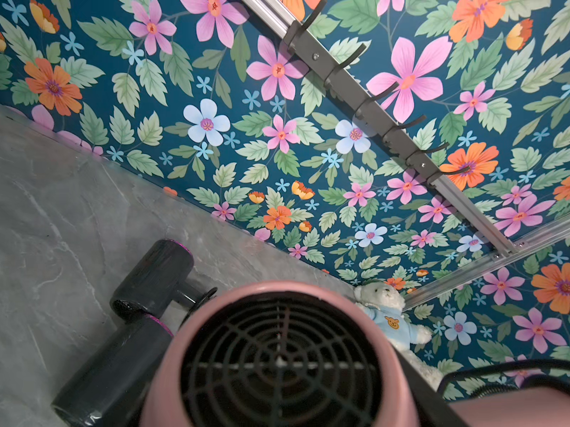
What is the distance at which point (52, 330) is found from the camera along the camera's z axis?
11.87 inches

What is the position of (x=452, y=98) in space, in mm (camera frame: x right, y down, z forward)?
(305, -196, 436)

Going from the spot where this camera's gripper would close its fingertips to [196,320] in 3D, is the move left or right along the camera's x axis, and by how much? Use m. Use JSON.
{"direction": "left", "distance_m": 0.027}

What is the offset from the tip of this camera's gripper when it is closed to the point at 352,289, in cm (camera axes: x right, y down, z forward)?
(22.0, 18.4, 69.0)

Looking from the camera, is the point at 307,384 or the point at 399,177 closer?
the point at 307,384

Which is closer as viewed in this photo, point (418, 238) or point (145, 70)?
point (145, 70)

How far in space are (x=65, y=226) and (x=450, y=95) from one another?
68.5 centimetres

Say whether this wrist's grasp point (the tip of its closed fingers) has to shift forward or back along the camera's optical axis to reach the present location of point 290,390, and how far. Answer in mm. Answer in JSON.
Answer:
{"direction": "back", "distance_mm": 32}

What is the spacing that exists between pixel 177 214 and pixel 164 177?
8.6 centimetres

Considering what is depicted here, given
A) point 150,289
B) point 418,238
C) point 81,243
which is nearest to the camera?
point 150,289

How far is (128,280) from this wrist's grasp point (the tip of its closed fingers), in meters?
0.327

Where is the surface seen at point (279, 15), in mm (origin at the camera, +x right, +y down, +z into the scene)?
(-9, -268, 346)

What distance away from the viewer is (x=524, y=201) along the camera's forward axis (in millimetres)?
594

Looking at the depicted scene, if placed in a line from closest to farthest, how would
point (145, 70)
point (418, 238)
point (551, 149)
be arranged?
point (145, 70) < point (551, 149) < point (418, 238)

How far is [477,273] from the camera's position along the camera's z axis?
2.416ft

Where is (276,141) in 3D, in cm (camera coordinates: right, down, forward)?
(-1.7, -13.9, 49.3)

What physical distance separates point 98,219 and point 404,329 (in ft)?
2.477

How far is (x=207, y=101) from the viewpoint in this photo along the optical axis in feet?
1.451

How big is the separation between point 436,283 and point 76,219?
3.219 ft

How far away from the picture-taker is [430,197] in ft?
1.941

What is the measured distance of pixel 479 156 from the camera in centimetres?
51.4

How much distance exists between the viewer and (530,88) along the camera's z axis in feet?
1.394

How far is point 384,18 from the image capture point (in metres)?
0.359

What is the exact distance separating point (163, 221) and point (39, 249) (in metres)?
0.182

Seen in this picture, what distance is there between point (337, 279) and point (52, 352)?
656mm

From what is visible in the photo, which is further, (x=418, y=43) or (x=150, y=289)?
(x=418, y=43)

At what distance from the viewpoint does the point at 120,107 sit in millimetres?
446
